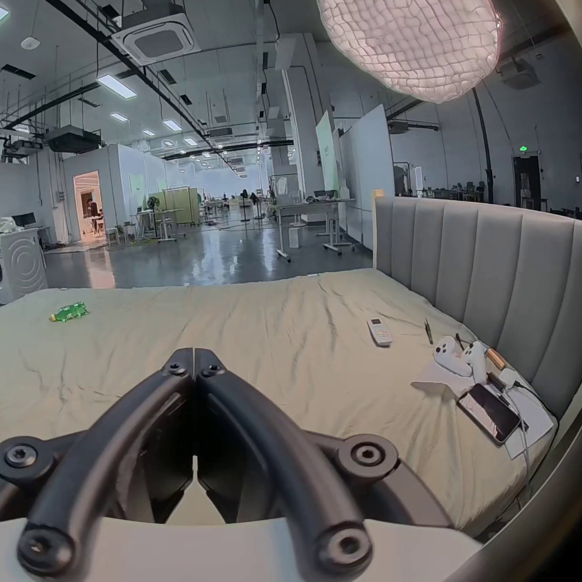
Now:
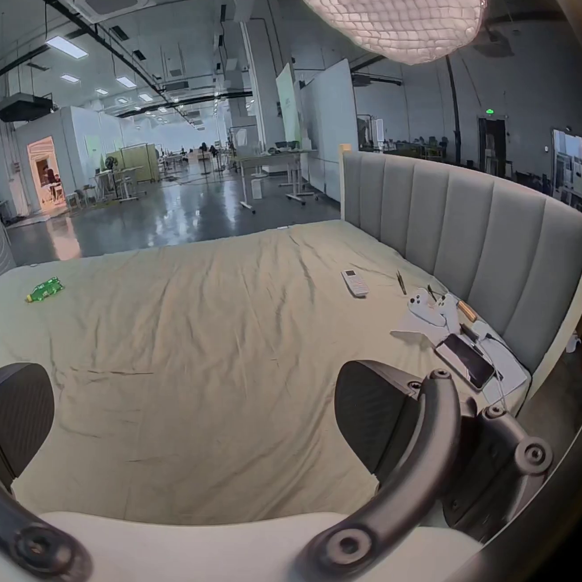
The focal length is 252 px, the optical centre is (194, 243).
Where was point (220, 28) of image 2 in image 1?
[262, 76]
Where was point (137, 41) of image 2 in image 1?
[184, 86]
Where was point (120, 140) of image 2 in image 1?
[164, 182]
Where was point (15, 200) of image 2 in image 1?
[56, 228]
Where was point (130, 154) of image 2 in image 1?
[172, 196]
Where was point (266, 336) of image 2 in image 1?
[279, 380]
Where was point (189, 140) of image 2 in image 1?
[231, 187]
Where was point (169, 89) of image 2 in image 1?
[214, 135]
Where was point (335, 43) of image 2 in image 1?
[373, 90]
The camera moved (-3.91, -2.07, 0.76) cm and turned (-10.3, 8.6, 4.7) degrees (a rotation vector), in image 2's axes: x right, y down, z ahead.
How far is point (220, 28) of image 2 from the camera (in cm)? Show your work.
In image 1: (262, 76)
Lens distortion: too large to triangulate
Depth ≈ 532.1 cm
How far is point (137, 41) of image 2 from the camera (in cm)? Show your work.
In image 1: (184, 86)
Lens distortion: too large to triangulate
Depth ≈ 600.2 cm
